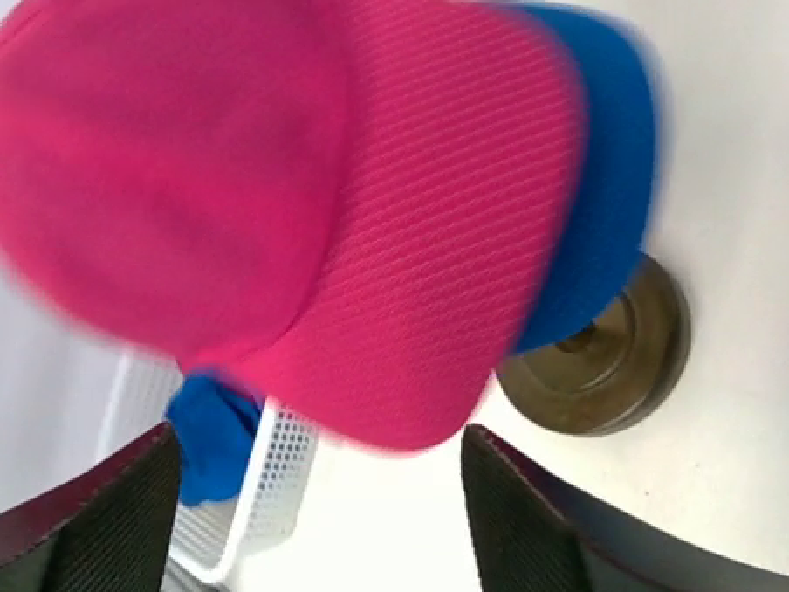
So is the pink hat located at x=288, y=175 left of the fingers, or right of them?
left
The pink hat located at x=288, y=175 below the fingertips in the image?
no
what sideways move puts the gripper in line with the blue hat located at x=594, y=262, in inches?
right 3.9 in
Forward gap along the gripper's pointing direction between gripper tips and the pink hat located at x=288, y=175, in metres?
~0.109 m
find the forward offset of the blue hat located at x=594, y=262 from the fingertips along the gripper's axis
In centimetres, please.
~10.1 cm
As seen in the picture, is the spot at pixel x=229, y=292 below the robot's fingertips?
no
